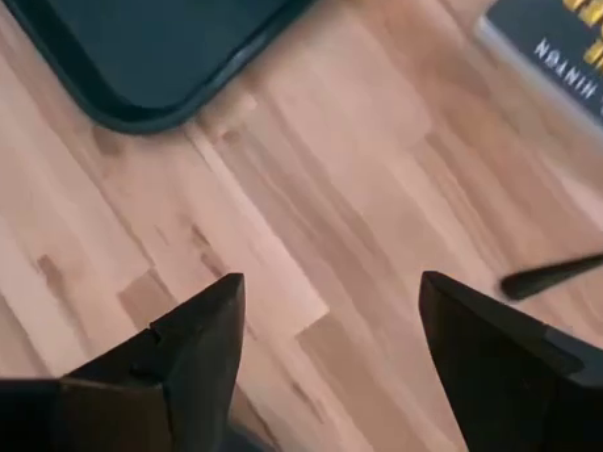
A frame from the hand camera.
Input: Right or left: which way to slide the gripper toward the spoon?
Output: right
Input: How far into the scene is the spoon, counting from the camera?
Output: 27.1cm
